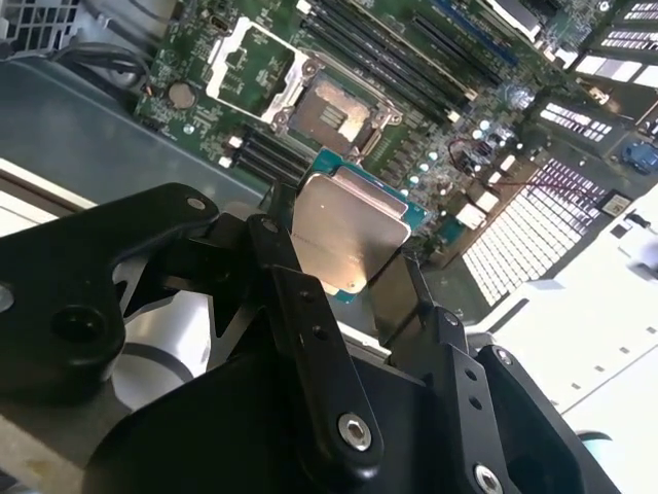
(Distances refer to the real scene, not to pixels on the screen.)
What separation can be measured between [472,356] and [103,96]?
1.205 ft

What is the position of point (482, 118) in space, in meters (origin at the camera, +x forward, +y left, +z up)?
(0.348, -0.133, 0.110)

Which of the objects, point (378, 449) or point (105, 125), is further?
point (105, 125)

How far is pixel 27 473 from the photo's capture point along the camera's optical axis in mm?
54

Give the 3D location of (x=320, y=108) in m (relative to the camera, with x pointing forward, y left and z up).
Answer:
(0.342, 0.007, 0.116)

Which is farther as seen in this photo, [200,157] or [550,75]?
[200,157]

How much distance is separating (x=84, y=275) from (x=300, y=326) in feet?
0.128

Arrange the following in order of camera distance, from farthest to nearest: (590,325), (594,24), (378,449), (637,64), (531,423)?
(590,325), (594,24), (637,64), (531,423), (378,449)

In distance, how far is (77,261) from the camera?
0.071 m

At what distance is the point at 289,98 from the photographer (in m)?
0.331

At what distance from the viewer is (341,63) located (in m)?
0.325

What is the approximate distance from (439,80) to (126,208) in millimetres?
302

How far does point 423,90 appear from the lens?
333mm

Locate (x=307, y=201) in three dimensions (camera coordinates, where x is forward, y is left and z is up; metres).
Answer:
(0.137, 0.007, 0.015)

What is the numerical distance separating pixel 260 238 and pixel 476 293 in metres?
0.265

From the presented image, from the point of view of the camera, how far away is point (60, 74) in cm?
33.2

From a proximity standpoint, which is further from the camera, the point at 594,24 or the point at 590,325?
the point at 590,325

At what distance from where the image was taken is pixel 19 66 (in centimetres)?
31.3

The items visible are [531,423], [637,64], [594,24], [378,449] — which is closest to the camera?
[378,449]

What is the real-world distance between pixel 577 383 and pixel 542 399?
568 millimetres

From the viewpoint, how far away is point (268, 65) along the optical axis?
32.7 cm

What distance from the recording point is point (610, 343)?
0.521m
